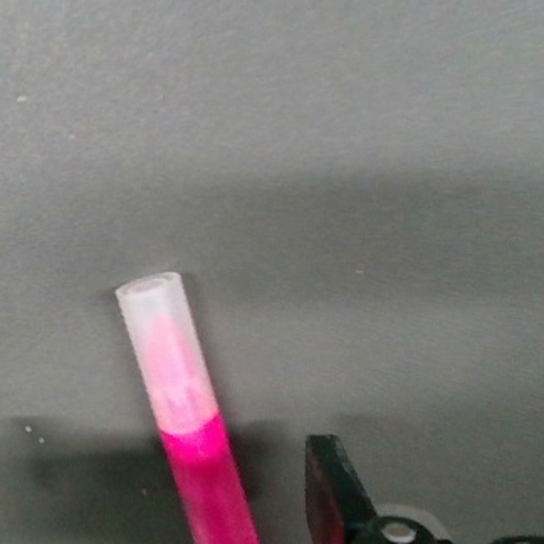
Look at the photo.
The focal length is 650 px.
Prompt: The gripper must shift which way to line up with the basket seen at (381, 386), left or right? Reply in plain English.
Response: This photo doesn't show any basket.

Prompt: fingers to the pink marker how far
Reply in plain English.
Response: The distance separating the pink marker from the fingertips is 23 millimeters.

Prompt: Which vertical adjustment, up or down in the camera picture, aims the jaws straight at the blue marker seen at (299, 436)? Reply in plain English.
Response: The camera can't see the blue marker from here.

